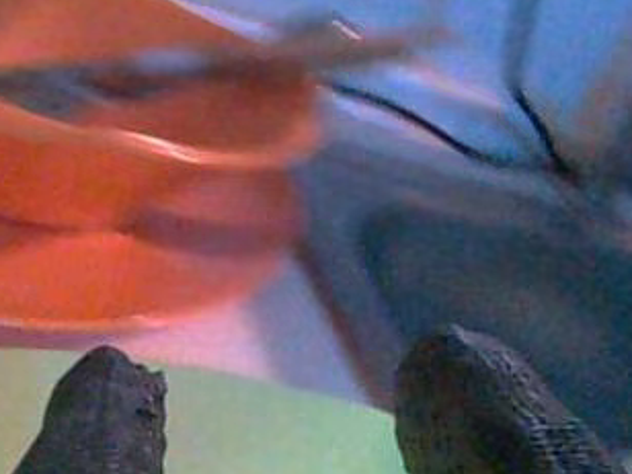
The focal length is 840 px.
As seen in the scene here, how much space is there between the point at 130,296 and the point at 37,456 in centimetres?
18.2

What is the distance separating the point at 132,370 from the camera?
3.72 inches

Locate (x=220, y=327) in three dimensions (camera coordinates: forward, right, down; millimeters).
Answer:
(271, -32, 30)

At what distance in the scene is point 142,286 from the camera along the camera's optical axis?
0.26 meters

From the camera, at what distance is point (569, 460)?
0.242 feet

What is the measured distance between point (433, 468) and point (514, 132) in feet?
1.66

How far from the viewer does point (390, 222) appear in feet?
1.40

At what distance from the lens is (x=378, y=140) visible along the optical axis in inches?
19.93

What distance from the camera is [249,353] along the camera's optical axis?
26.5 centimetres

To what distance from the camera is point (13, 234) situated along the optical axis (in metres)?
0.25

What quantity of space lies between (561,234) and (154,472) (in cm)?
47.1

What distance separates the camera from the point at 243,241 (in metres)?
0.31

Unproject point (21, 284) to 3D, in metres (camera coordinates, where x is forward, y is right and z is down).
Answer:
(0.229, -0.084, 0.013)

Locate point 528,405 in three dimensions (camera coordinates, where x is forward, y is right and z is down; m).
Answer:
(0.081, 0.020, 0.016)

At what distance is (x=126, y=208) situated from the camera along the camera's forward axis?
265mm

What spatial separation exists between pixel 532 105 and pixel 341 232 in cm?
25.0
